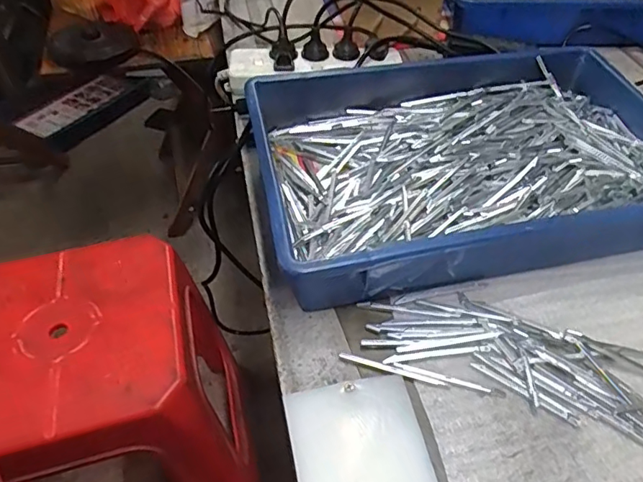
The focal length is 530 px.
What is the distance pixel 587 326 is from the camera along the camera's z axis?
44.3cm

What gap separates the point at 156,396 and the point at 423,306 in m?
0.319

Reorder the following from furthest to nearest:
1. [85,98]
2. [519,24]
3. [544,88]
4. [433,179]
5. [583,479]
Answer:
[85,98] → [519,24] → [544,88] → [433,179] → [583,479]

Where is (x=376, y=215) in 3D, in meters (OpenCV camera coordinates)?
(0.053, -0.024, 0.495)

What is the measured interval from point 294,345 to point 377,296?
8.6cm

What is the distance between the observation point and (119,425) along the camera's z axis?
0.574m

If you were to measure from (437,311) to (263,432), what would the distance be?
0.534 m

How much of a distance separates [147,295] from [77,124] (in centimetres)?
99.3

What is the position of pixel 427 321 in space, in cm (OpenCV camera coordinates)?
(9.1, 6.9, 44.5)

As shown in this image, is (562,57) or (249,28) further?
(249,28)

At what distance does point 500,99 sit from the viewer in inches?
23.31

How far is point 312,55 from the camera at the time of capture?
2.214 feet

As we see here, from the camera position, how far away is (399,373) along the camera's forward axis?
416mm

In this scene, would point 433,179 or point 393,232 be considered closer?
point 393,232

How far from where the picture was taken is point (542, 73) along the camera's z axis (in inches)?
23.63

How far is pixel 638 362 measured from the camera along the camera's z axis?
413 millimetres

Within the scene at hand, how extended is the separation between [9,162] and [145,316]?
1002 mm

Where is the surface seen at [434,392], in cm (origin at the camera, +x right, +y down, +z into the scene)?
(8.8, 11.8, 40.6)

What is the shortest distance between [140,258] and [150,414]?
0.742 ft

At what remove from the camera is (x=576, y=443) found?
375mm

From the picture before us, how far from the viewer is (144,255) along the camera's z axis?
728 mm

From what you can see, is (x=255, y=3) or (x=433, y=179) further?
(x=255, y=3)

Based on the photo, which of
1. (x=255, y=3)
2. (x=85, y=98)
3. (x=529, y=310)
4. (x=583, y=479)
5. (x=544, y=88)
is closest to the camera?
(x=583, y=479)
